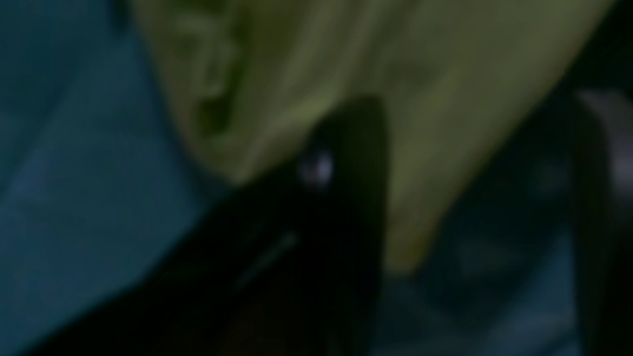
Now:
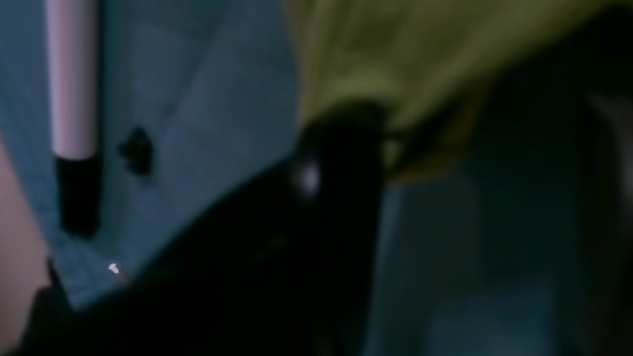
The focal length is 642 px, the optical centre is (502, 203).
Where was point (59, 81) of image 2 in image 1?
out of view
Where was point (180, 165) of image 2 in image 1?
[12, 247]
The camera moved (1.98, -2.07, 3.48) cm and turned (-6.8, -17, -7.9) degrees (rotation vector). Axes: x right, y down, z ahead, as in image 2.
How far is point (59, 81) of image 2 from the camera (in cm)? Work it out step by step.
In image 1: out of view, so can't triangulate
Depth ≈ 26.2 cm
